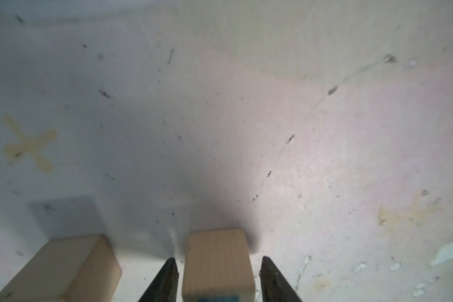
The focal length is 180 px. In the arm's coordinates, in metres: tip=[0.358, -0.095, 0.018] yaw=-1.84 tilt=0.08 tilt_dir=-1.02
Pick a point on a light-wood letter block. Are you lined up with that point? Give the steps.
Light-wood letter block: pixel (217, 260)
Spot straight below the gripper: (218, 254)
Error right in the picture ≈ -0.001 m
Error up in the picture ≈ 0.015 m (measured in the arm's xy plane; from this camera angle, the point appears below the landing spot)
Picture right, in the arm's axes = (cos(yaw), sin(yaw)) = (cos(-1.84), sin(-1.84)) = (-0.266, -0.964)
Picture up, in the arm's axes = (-sin(yaw), cos(yaw)) = (0.964, -0.266)
Move = error right × picture right + error up × picture up = -0.001 × (-0.266, -0.964) + 0.015 × (0.964, -0.266) = (0.015, -0.003) m
Target = tip + move = (0.358, -0.095) + (0.015, -0.003) = (0.373, -0.098) m
Length of the move = √(0.015² + (-0.003)²) = 0.015 m
Lined up (within 0.02 m)? 0.015 < 0.02, so yes
